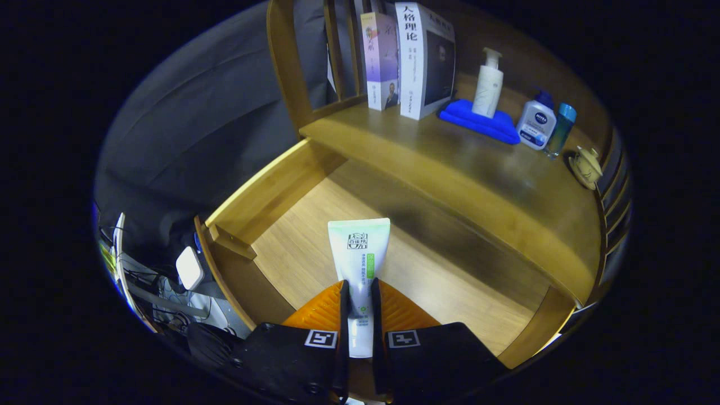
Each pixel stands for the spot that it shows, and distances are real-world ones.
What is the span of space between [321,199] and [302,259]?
114mm

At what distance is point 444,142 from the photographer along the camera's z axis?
0.209m

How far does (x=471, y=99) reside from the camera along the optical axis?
0.941 ft

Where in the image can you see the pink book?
[380,59]

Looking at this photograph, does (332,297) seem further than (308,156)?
No

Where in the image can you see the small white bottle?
(536,125)

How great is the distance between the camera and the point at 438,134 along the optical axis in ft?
0.723

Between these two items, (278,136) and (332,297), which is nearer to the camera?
(332,297)

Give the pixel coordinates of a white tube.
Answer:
(359,253)

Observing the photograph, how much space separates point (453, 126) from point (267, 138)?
29.84 inches

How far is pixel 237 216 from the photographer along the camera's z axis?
0.711 ft

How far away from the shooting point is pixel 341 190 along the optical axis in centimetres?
30.7

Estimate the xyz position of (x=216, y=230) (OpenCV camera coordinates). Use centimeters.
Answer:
(-19.4, 3.0, 18.2)

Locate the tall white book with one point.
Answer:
(426, 59)

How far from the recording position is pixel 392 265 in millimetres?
234

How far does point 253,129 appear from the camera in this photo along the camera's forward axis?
2.007 ft

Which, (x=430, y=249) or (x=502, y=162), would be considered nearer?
(x=502, y=162)

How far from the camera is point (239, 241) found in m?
0.231

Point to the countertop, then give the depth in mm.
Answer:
(450, 163), 184 mm

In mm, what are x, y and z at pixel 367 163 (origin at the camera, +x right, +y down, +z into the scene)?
(3, -58, 196)

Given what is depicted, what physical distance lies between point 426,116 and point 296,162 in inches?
8.80

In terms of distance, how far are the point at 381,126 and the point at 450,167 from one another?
4.90 inches

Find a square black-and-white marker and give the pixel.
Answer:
(321, 338)
